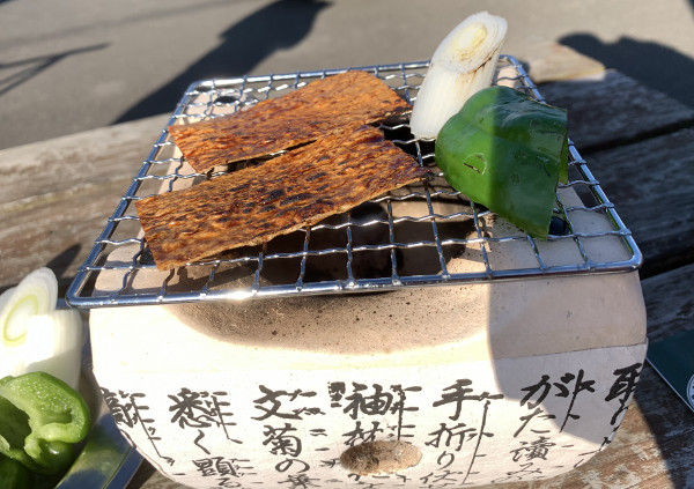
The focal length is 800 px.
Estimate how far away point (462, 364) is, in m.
0.24
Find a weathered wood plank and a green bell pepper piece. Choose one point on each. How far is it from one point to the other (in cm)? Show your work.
Weathered wood plank: at (654, 195), depth ~ 38.6 cm
Green bell pepper piece: at (507, 155), depth ~ 24.7 cm
Offset across the image ~ 9.9 cm
Depth offset = 38.6 - 24.7 = 13.9 cm
Distance = sqrt(offset across the image**2 + depth offset**2) = sqrt(9.9**2 + 13.9**2) = 17.1 cm
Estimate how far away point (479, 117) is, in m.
0.26
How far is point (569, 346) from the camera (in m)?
0.24
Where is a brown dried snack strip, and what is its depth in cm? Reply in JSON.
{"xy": [274, 195], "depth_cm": 27.0}
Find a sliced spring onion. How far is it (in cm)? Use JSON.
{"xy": [457, 72], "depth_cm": 29.3}
